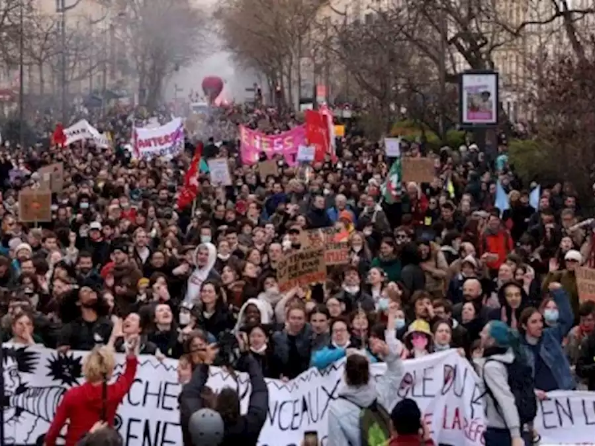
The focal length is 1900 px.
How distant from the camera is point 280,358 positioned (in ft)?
38.9

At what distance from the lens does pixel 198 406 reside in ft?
30.6

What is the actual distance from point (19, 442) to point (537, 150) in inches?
879

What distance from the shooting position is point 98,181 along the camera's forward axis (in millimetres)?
30755

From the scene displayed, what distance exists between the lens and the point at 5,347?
11334 millimetres

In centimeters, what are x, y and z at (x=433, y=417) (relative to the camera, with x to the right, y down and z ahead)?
(80, 115, 1122)

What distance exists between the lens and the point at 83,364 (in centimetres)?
1048

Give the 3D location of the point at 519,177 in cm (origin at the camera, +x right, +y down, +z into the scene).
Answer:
(374, -78, 3217)

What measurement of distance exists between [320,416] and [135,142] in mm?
26682

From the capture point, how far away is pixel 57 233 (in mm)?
20207

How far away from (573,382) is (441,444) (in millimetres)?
889

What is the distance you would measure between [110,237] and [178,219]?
4.50 metres

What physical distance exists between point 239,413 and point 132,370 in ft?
8.14

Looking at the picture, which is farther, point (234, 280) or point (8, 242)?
point (8, 242)

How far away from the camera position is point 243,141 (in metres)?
35.7

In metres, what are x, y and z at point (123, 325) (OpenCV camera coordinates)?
(-1.08, 0.64, 11.74)

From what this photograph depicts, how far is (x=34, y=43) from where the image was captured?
77873mm

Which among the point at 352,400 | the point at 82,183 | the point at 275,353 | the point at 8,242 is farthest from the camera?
the point at 82,183

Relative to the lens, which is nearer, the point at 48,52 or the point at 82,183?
the point at 82,183

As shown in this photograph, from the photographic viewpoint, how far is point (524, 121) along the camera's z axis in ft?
171

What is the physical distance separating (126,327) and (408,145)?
32.9 m

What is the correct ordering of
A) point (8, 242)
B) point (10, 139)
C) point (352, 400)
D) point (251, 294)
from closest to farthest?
point (352, 400)
point (251, 294)
point (8, 242)
point (10, 139)
